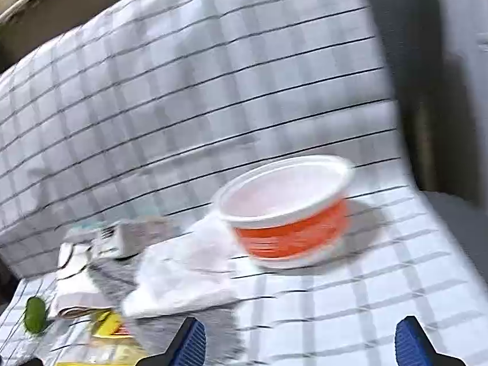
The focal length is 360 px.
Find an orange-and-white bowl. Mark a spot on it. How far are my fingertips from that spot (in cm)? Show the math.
Where the fingertips would meet: pixel (300, 332), depth ~ 12.9 cm
Orange-and-white bowl: pixel (299, 222), depth ~ 31.2 cm
Forward = object depth - fingertip depth = 31.2 - 12.9 = 18.3 cm
Right of the fingertips ~ 0.0 cm
Down from the fingertips ~ -4.7 cm
Distance = sqrt(forward**2 + right**2 + down**2) = sqrt(18.3**2 + 0.0**2 + (-4.7)**2) = 18.9 cm
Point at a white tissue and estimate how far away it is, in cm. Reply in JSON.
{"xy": [183, 274], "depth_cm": 34.1}
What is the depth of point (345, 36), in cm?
37.1
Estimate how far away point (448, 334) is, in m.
0.237
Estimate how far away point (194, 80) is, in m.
0.396
